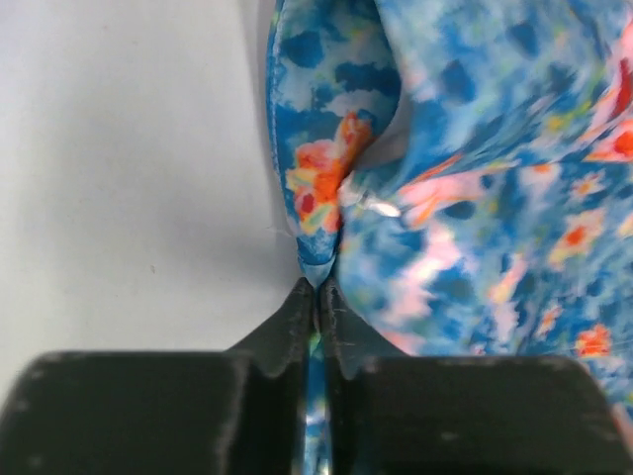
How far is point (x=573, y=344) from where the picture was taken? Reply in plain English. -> From the viewpoint of this photo, point (x=573, y=344) is 21.3 centimeters away.
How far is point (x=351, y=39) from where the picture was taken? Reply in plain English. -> From the viewpoint of this photo, point (x=351, y=39) is 11.8 centimeters away.
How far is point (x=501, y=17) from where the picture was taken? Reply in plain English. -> From the viewpoint of this photo, point (x=501, y=17) is 10.6 centimeters away.
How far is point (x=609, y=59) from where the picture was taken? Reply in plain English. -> From the viewpoint of this photo, point (x=609, y=59) is 13.0 centimeters away.
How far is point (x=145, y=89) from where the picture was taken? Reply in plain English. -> From the viewpoint of this photo, point (x=145, y=89) is 11.4 centimeters away.
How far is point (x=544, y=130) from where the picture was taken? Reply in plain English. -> From the viewpoint of this photo, point (x=544, y=130) is 13.6 centimeters away.
